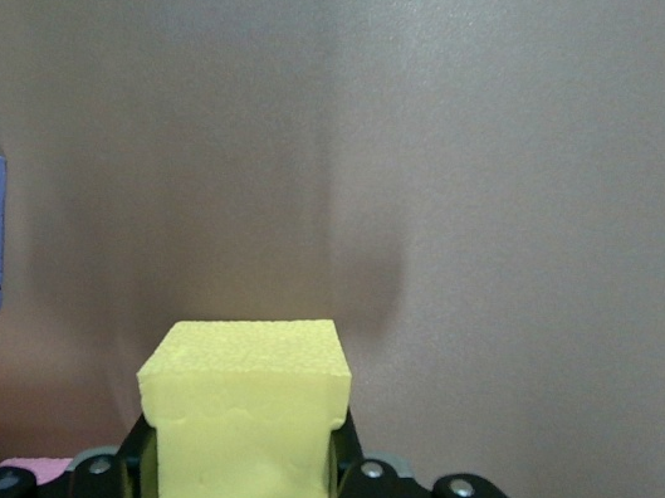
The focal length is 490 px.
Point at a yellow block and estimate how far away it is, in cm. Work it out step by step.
Pixel: (245, 398)
Opposite edges: (157, 437), (328, 437)
Size in pixels = 328 - 157 = 171 px
Actual size ≈ 4.7 cm
Distance from the camera = focal length · actual size / size in pixels = 490 · 4.7 / 171 = 13.5 cm
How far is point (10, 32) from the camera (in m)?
0.184
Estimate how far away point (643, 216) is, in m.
0.172
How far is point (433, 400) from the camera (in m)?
0.187
